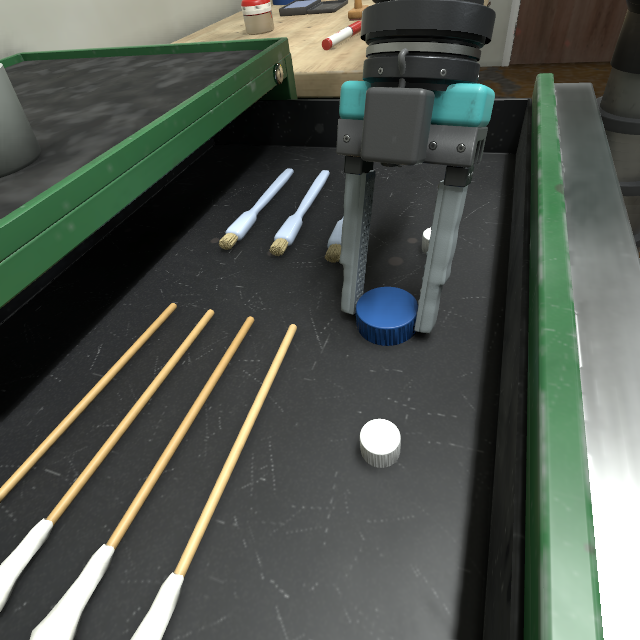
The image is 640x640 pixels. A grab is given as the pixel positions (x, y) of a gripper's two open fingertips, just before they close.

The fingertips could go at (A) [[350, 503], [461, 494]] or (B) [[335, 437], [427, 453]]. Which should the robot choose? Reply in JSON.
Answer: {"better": "B", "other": "misses"}

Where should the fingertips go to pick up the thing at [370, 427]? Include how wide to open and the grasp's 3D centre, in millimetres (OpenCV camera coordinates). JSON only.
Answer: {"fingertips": [[340, 446], [419, 447]], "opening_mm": 44, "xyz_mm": [34, 72, 238]}

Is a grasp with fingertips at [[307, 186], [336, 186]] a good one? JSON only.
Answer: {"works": false, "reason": "off_balance"}

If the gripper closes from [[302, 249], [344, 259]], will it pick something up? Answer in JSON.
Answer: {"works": false, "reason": "misses"}

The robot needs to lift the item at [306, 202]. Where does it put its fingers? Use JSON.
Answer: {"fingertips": [[290, 209], [318, 211]]}

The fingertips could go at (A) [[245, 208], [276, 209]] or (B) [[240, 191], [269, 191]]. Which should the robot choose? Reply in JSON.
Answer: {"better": "A", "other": "finger_hits_object"}

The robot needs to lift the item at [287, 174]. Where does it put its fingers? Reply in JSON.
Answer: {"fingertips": [[236, 212], [278, 214]]}

